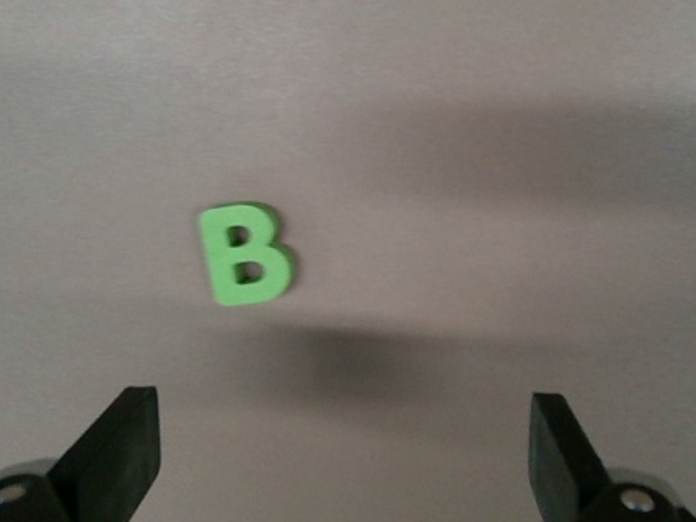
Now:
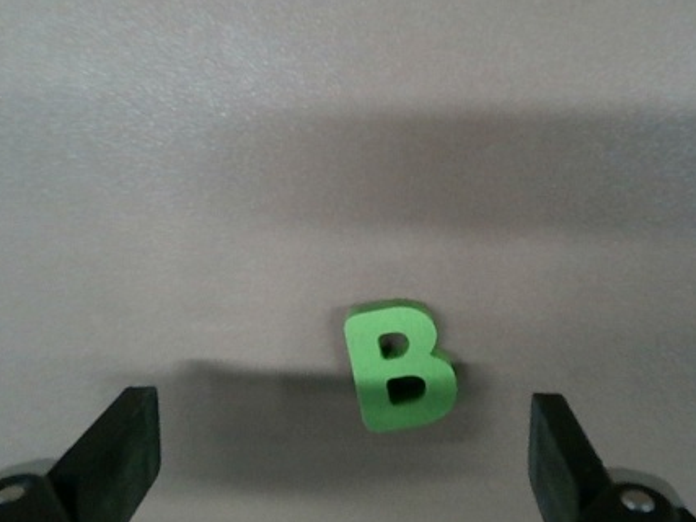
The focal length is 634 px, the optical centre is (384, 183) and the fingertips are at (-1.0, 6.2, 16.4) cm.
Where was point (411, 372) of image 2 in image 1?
[251, 259]
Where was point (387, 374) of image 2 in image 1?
[232, 259]
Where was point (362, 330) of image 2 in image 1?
[212, 224]
